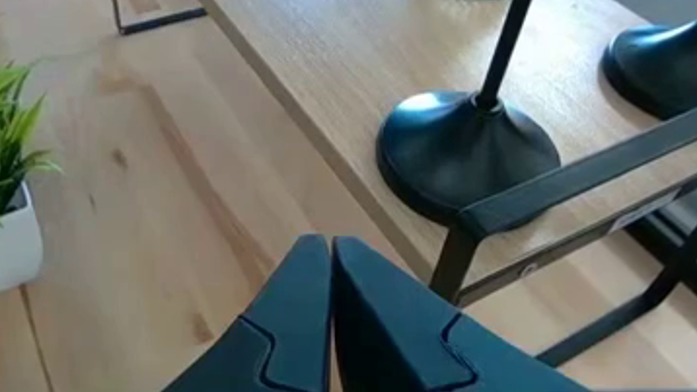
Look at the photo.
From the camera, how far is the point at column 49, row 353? 32.2 cm
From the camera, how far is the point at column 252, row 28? 29.2 cm
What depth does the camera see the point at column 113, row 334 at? 33.5 cm
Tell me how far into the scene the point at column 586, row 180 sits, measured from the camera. 20.3 cm
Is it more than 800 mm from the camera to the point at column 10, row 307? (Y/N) N
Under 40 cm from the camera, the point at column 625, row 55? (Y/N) Y
